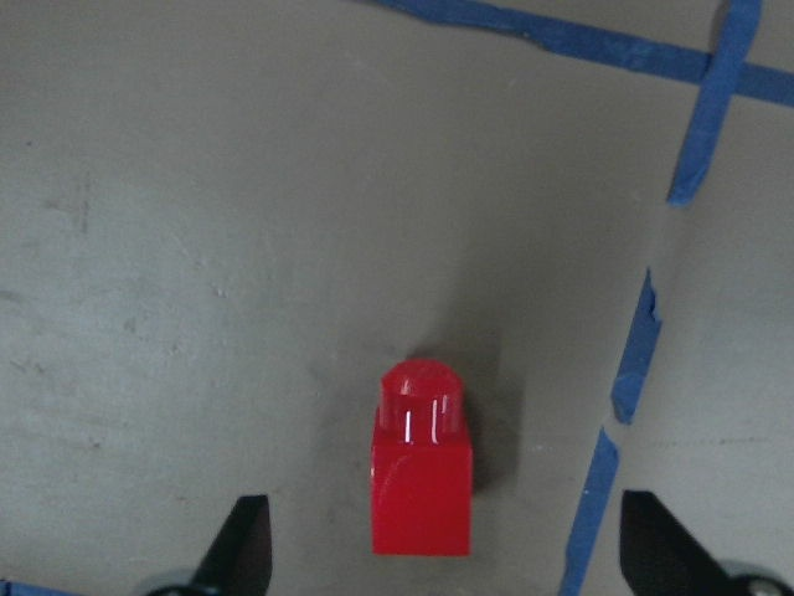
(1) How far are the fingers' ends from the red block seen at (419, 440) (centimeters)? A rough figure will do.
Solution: Approx. 2 cm.
